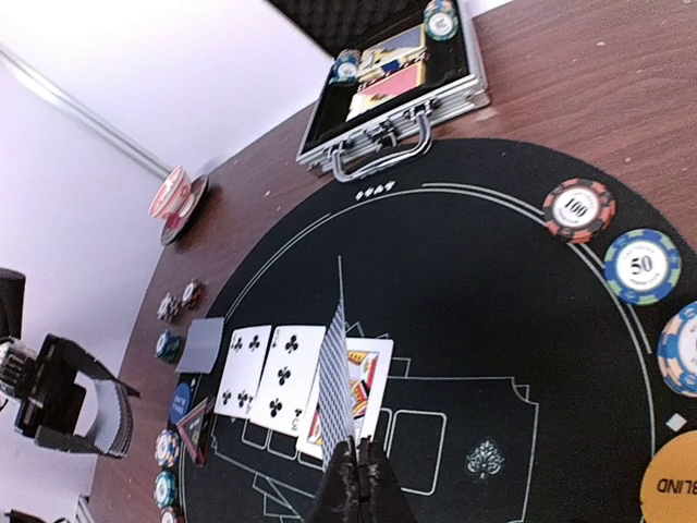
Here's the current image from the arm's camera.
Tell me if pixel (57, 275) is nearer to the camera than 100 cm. yes
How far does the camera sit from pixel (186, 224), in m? 0.645 m.
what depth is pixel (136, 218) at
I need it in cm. Around 71.1 cm.
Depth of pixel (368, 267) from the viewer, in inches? 10.9 in from the camera.
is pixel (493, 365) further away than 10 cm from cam yes
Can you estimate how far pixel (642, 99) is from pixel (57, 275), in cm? I'd say 85.6 cm.
